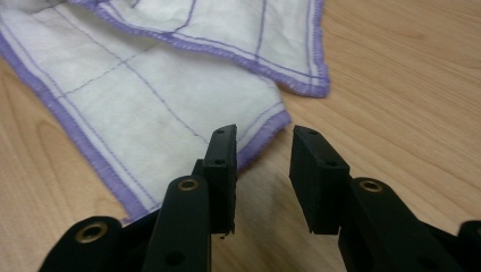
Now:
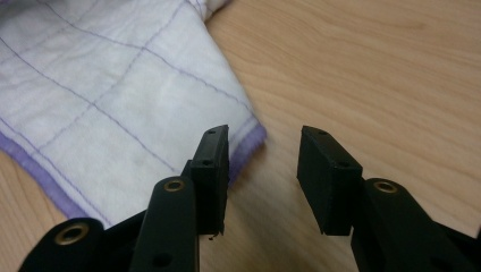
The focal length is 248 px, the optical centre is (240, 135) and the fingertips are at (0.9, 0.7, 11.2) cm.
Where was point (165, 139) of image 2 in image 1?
[191, 107]
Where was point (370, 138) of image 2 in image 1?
[366, 131]
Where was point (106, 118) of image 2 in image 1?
[135, 77]
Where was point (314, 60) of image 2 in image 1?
[321, 55]
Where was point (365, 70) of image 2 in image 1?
[367, 70]
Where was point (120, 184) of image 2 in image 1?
[143, 139]
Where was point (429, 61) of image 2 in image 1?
[425, 69]
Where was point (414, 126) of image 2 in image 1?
[406, 125]
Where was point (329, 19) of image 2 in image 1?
[337, 19]
